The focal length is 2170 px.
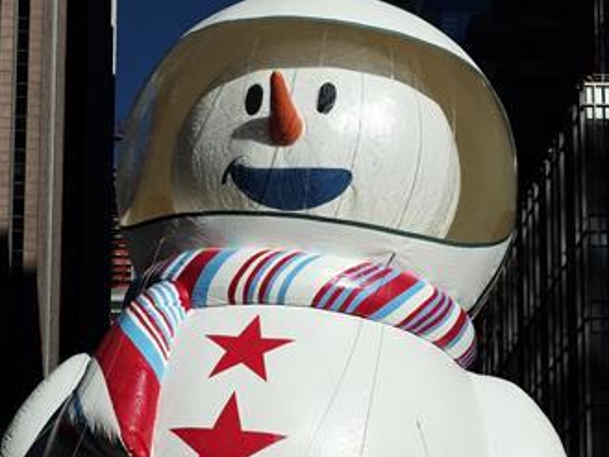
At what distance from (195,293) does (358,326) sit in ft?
3.13

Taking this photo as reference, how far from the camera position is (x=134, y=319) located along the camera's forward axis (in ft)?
39.5

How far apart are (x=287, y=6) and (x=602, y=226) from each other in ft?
126

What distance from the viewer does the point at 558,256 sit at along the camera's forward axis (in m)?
54.2

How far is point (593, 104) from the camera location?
5125 centimetres

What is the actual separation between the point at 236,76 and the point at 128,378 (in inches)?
79.8

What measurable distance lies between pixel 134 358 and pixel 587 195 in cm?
3970

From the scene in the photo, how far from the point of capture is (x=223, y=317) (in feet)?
39.5

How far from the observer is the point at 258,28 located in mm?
12728

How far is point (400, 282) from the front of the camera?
12369mm

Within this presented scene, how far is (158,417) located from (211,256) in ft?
3.75

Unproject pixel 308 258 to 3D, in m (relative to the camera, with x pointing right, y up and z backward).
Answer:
(0.02, -0.17, -12.25)

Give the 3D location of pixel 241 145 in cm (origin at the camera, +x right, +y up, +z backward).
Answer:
(-36, 47, -1246)

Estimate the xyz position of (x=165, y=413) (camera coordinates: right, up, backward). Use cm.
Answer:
(-75, -99, -1164)

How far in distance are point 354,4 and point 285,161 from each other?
45.8 inches

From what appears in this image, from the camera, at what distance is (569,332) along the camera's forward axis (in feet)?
171

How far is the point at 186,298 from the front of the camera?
40.2ft

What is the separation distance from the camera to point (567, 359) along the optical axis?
52565 mm
